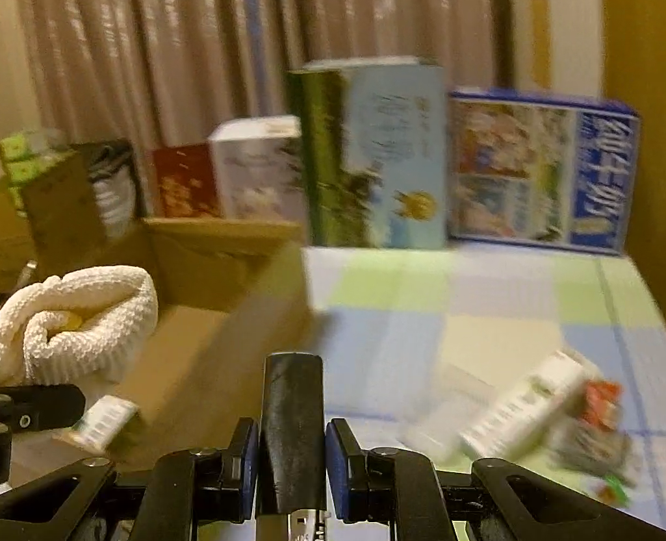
(1) How much distance separates the camera from point (264, 487)?
Solution: Roughly 0.117 meters.
(2) Could you check if the black plastic lighter at (292, 430) is closer to the camera than 0.055 meters? Write 1 for yes and 0 for no.
Solution: 0
(3) Now find how far the black plastic lighter at (292, 430) is from point (401, 226).
Solution: Roughly 0.585 meters.
(4) How far apart are point (566, 410) and point (93, 87) in real space, point to point?
Solution: Roughly 1.906 meters.
(5) Depth to point (386, 132), please.
Solution: Roughly 0.629 meters.
(6) Can you tell me whether point (93, 87) or point (563, 251) is closer to the camera?
Solution: Point (563, 251).
(7) Does point (401, 226) appear closer to the camera than point (109, 193) in this picture? Write 1 for yes and 0 for no.
Solution: 1
(8) What is the depth value of point (566, 410)?
Solution: Roughly 0.390 meters.
